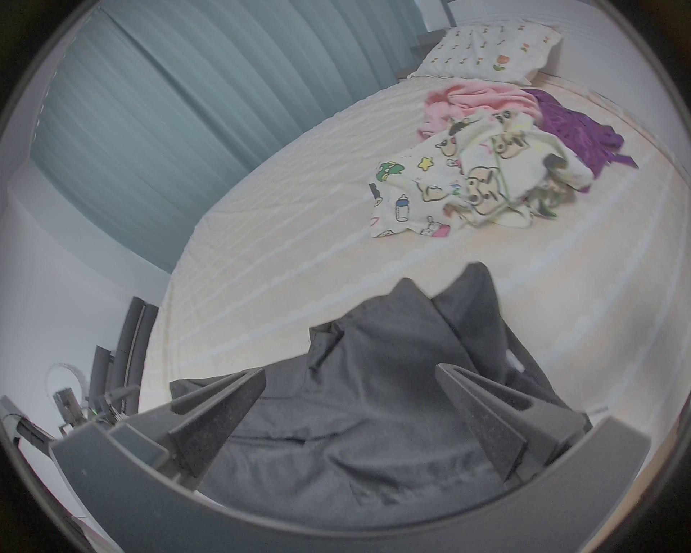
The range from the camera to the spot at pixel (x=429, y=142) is 21.0 cm.
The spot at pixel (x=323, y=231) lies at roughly 30.7 cm from the camera.
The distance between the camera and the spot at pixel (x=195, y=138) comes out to 91.7 cm.
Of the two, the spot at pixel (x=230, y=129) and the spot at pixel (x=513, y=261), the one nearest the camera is the spot at pixel (x=513, y=261).
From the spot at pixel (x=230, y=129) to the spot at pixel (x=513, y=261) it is 162.2 cm.
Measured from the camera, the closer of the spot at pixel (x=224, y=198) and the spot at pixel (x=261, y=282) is the spot at pixel (x=261, y=282).
